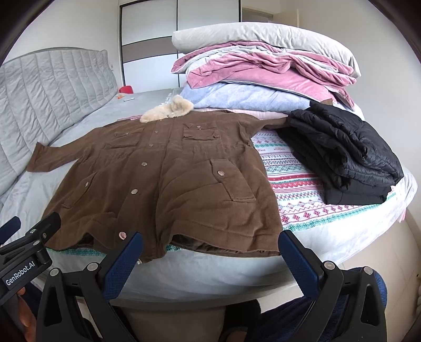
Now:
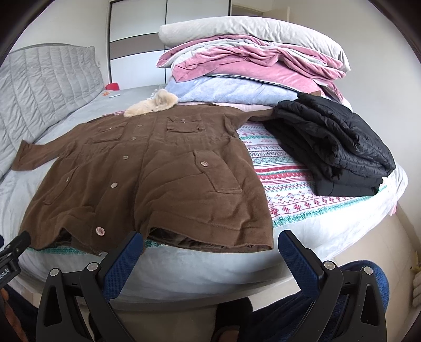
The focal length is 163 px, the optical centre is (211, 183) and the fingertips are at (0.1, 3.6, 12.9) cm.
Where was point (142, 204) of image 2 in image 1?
[164, 212]
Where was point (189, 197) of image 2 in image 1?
[207, 206]
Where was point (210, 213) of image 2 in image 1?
[226, 221]
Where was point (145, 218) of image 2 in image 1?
[167, 226]
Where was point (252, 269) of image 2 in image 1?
[263, 273]
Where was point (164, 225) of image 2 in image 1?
[185, 232]
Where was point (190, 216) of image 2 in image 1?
[208, 224]
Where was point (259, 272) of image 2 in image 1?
[269, 276]
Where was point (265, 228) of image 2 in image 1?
[275, 235]
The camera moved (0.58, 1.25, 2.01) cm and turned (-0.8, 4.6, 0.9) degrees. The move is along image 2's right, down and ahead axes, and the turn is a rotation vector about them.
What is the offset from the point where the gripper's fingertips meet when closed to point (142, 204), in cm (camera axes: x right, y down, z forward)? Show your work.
Same point in image 1: (164, 212)
Lens distortion: small
Corrected for the turn = (164, 212) rotated by (0.8, -4.6, -0.9) degrees = (150, 211)
Shift in x = 150 − 142 = 8 px, too small to triangulate
Depth ≈ 22.5 cm
Right of the camera ≈ -10.2 cm
Down from the camera ≈ 3.1 cm
Offset = (right, down, depth) − fingertips = (-10.2, 3.1, 22.5) − (0.1, 3.6, 12.9) = (-10.3, -0.5, 9.6) cm
Between the fingers? no
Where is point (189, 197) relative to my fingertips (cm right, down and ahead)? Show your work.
Same point in image 1: (207, 206)
Lens distortion: small
Corrected for the turn = (207, 206) rotated by (0.8, -4.6, -0.9) degrees = (194, 204)
Shift in y = 204 − 197 = 7 px, too small to triangulate
Depth ≈ 24.5 cm
Right of the camera ≈ -3.5 cm
Down from the camera ≈ 2.1 cm
Offset = (right, down, depth) − fingertips = (-3.5, 2.1, 24.5) − (0.1, 3.6, 12.9) = (-3.6, -1.5, 11.6) cm
Between the fingers? no
